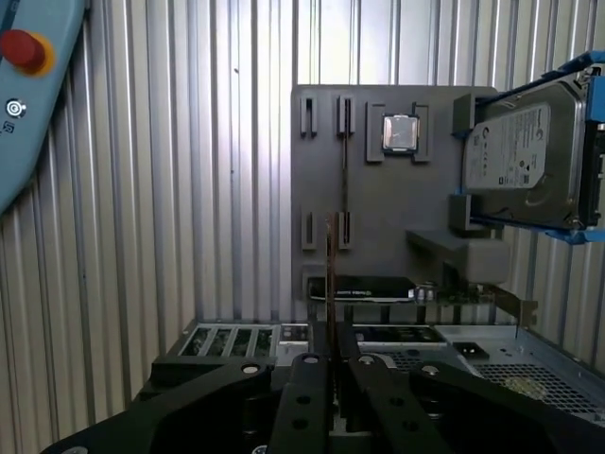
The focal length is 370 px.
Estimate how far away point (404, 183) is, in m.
0.372
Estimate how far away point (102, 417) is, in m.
0.402
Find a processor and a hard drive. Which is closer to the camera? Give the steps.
Processor: at (402, 132), depth ~ 35.5 cm
Hard drive: at (520, 156), depth ~ 28.1 cm
Compare the depths: 28.1 < 35.5
Closer: hard drive
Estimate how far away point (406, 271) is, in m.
0.386
